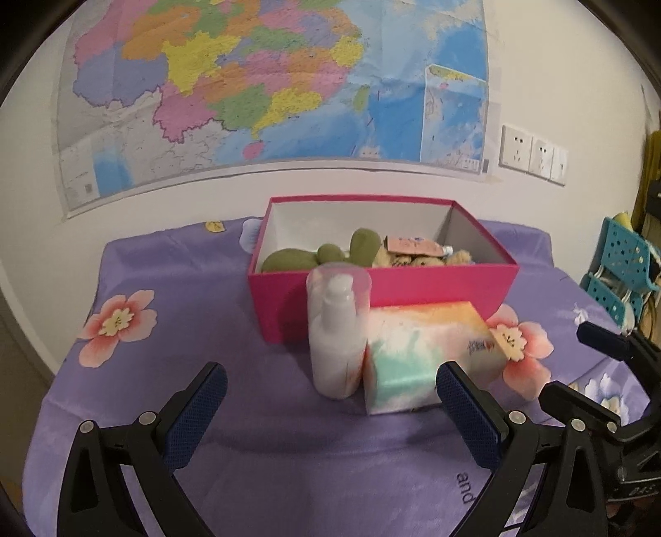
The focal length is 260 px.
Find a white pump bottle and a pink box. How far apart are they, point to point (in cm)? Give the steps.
White pump bottle: at (336, 331), depth ≈ 17.5 cm
Pink box: at (384, 289), depth ≈ 22.8 cm
Offset across the image ≈ 5.3 cm
Depth offset = 22.8 − 17.5 = 5.3 cm
Straight-line distance = √(offset across the image² + depth offset²) = √(5.3² + 5.3²) = 7.5 cm
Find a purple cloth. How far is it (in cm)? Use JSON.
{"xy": [165, 289], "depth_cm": 34.8}
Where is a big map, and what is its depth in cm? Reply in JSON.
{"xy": [269, 82], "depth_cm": 28.2}
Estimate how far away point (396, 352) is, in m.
0.192
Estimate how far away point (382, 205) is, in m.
0.355
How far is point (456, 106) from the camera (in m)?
0.315
